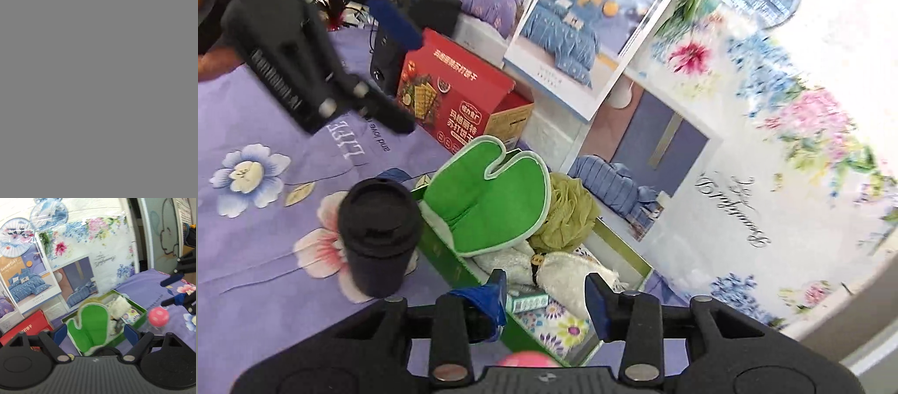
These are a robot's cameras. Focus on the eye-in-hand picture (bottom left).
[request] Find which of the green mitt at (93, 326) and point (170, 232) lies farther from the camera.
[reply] point (170, 232)
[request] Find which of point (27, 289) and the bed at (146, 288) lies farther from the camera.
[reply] the bed at (146, 288)
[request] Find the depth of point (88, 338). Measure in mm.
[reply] 356 mm
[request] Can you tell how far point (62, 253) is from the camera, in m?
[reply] 0.426 m
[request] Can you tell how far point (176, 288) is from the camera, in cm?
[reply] 52.9 cm
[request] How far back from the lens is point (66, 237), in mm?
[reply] 409 mm
